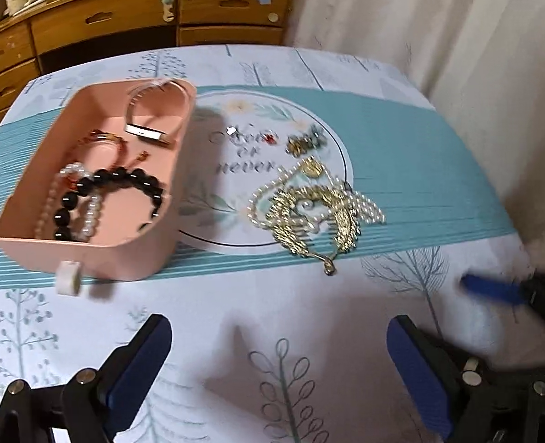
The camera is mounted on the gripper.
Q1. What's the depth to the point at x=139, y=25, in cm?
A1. Estimated at 63.3 centimeters.

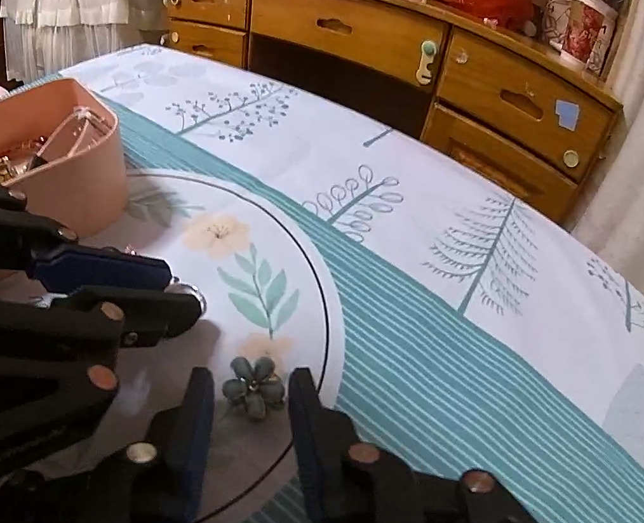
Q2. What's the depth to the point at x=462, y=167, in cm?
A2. Estimated at 28.0 centimeters.

